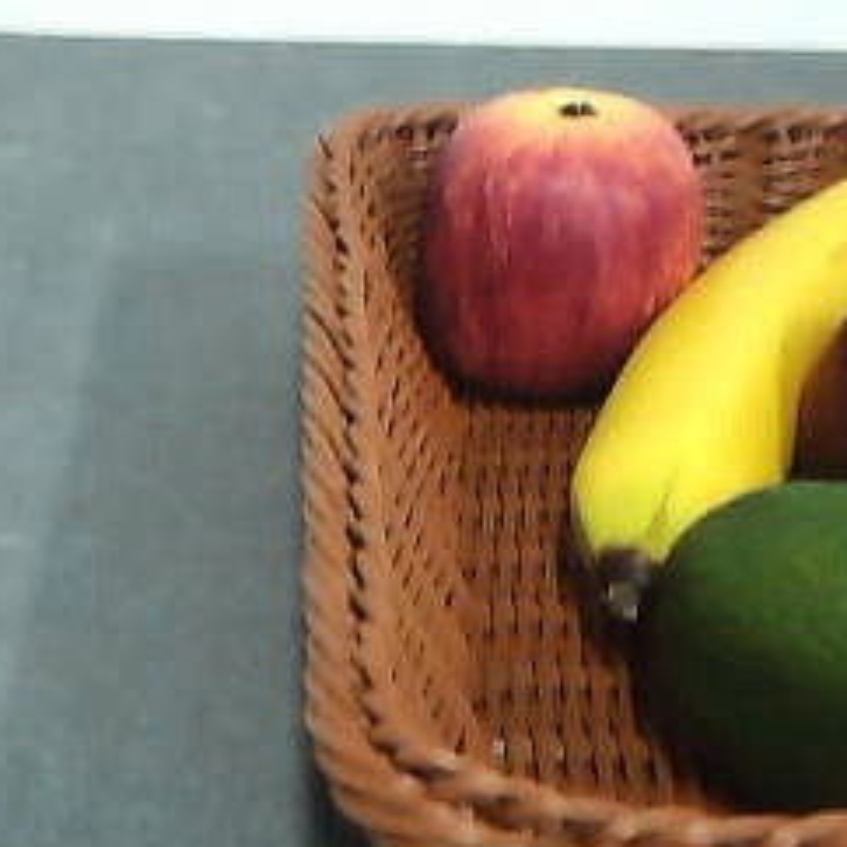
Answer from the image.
1. Tell me if the red apple would slide into a 100 mm opening without touching the sides.
yes
2. Estimate the real-world distance between the banana at pixel (799, 313) and the red apple at pixel (554, 239). I need it in mm.
Looks like 58 mm.
3. What's the camera depth reading for the red apple? I need it in mm.
About 375 mm.
